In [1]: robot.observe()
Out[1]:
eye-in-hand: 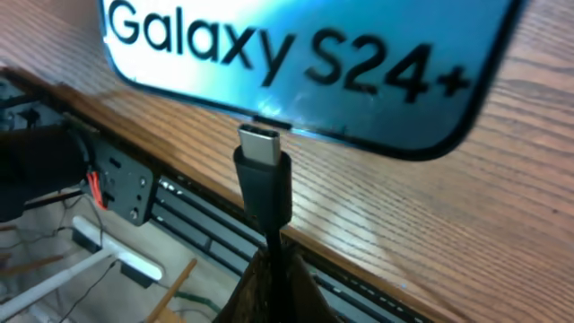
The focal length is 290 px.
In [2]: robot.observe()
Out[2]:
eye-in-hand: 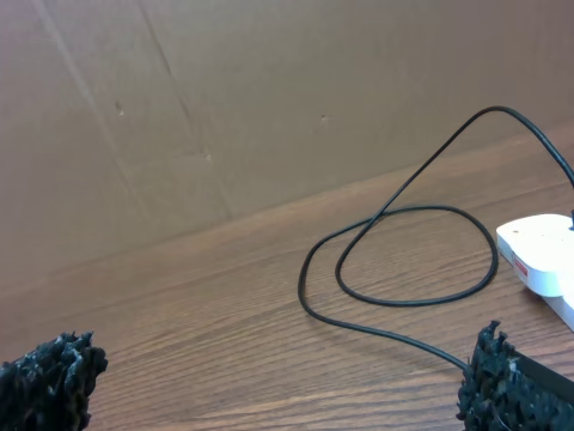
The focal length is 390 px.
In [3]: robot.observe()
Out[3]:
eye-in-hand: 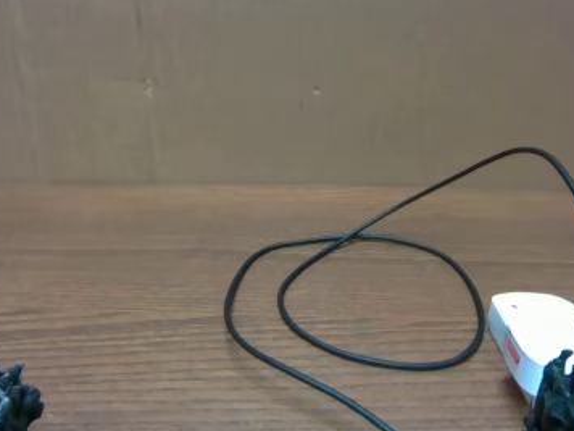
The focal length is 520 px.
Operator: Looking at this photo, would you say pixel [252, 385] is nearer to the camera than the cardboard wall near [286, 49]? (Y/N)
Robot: Y
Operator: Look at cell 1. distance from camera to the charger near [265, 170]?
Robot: 8.0cm
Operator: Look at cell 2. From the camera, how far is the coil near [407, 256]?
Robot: 41.6cm
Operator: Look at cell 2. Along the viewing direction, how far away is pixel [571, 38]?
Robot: 52.7cm
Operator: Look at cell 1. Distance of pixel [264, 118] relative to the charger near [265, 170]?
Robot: 2.6cm
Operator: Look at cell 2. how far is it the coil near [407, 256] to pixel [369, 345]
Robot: 12.4cm
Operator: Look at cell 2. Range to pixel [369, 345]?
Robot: 32.8cm
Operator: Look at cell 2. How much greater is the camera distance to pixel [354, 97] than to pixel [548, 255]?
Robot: 29.4cm
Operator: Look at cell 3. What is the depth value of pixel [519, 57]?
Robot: 56.7cm
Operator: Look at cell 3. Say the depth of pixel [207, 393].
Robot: 33.9cm
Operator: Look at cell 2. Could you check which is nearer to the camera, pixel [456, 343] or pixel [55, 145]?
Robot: Pixel [456, 343]
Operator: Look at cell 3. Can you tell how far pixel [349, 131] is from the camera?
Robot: 61.0cm
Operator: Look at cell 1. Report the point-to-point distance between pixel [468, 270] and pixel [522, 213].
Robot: 5.7cm
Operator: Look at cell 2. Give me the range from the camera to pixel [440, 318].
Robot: 32.6cm
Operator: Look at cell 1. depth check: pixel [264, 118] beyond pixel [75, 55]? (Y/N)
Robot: N
